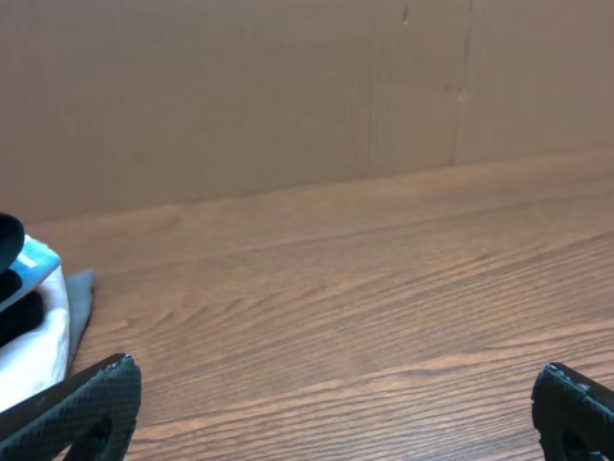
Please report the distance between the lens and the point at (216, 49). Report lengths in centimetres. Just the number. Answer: 52.0
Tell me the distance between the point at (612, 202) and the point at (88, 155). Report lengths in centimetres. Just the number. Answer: 68.7
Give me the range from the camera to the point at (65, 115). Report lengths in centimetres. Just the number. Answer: 52.8
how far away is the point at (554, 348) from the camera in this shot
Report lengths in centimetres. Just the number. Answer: 31.4
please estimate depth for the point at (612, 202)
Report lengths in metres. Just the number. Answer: 0.516
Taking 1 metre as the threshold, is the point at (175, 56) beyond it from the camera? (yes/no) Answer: no
